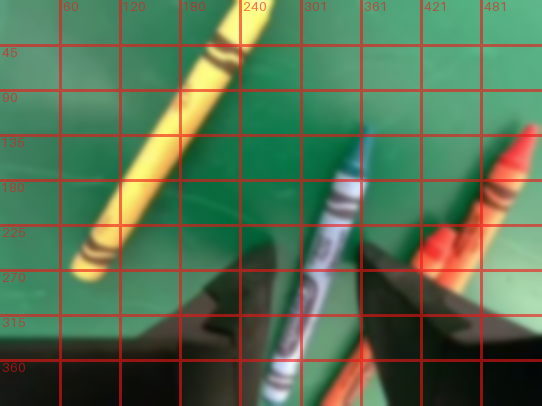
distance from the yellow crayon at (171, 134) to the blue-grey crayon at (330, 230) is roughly 5 centimeters
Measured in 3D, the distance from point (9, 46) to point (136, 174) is 4 centimeters.
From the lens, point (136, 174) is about 9 centimeters away.
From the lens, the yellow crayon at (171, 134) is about 9 centimeters away.
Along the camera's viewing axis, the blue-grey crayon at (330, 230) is 10 centimeters out.
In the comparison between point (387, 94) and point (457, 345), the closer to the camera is point (457, 345).
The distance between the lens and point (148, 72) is 9 centimeters.
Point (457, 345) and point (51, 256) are 11 centimeters apart.
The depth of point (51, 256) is 11 centimeters.
